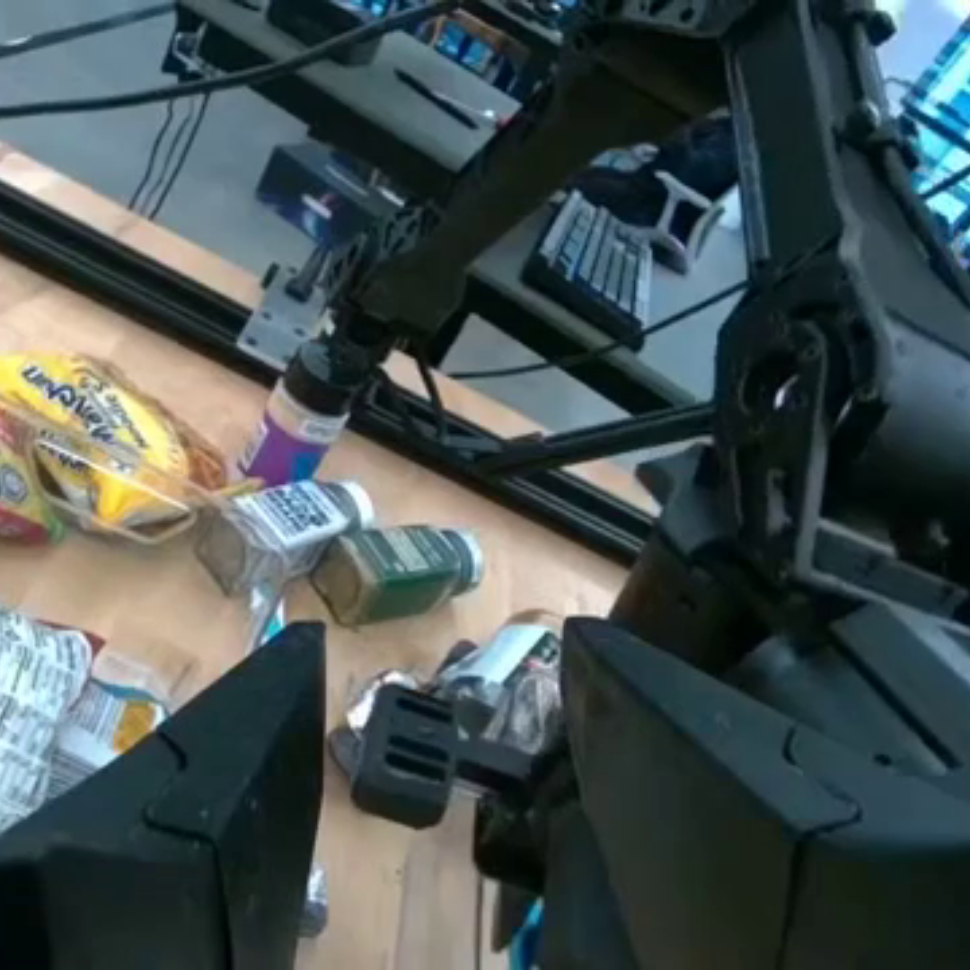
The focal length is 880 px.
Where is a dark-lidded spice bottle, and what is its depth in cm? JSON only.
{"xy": [394, 569], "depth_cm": 50.7}
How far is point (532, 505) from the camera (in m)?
0.71
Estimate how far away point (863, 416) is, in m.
0.21
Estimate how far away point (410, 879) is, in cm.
40.5
